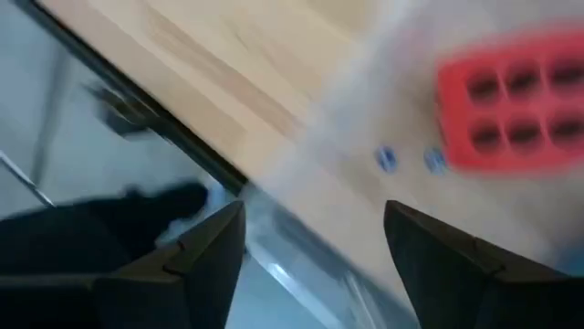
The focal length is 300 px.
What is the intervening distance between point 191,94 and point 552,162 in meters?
0.335

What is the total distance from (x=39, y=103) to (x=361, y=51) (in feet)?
7.041

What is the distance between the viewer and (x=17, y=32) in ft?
5.448

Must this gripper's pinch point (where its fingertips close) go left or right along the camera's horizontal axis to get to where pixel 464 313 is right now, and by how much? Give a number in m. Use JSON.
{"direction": "right", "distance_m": 0.029}

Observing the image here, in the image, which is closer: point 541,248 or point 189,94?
point 541,248

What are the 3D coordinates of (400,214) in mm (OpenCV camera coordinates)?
(34, 16, 94)

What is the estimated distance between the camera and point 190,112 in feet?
1.176

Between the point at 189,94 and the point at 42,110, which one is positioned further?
the point at 42,110

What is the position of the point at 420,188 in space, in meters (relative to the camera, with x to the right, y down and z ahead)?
(0.122, 0.024, 0.278)

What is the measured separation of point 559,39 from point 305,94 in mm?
192

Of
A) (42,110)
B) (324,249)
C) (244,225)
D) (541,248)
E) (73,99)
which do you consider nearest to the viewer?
(244,225)

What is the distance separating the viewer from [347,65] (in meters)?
0.277

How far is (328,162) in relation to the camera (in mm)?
306

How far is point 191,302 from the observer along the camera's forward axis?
0.062 meters

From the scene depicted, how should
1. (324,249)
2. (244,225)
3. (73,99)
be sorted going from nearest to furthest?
(244,225) → (324,249) → (73,99)

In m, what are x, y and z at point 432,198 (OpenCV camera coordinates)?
(0.132, 0.033, 0.276)

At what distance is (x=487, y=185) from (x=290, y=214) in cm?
19.4

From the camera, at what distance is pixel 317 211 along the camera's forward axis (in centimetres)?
32.5

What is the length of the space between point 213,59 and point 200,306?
1.010ft

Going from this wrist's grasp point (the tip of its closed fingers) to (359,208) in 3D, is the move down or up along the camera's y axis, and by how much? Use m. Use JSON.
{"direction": "down", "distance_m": 0.028}

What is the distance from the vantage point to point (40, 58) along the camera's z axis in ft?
5.365

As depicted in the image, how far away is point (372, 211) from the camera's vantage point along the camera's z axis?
0.986 ft

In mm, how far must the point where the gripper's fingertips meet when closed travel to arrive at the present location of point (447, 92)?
130

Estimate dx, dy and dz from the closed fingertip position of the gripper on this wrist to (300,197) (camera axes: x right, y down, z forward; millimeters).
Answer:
(0, 19, 219)

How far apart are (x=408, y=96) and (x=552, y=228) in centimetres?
16.2

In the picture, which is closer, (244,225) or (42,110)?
(244,225)

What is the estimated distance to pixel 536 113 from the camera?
0.167m
